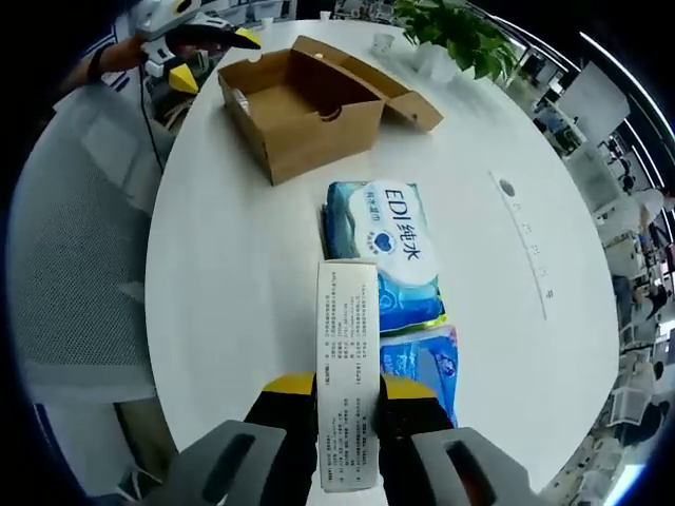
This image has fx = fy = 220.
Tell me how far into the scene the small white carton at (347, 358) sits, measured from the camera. 8.8 centimetres
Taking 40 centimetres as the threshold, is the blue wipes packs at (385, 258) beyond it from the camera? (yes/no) no
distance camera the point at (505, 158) 36.4 centimetres
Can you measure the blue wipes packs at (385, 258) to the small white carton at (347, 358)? 9.8 centimetres
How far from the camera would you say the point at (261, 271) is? 22.1 centimetres
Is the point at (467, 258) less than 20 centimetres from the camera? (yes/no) no
